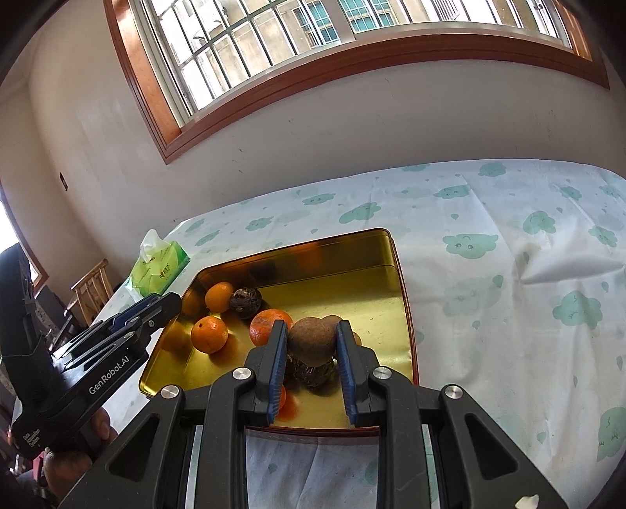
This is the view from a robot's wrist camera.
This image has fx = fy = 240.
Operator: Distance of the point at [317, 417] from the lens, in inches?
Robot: About 6.1 inches.
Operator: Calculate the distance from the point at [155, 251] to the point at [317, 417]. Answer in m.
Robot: About 0.409 meters.
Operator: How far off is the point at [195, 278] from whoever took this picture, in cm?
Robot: About 27.9 centimeters.
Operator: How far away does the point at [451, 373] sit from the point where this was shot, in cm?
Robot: About 14.0 centimeters.
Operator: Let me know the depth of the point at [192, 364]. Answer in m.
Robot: About 0.235 meters.
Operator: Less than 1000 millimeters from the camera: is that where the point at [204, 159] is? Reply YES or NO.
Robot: YES.
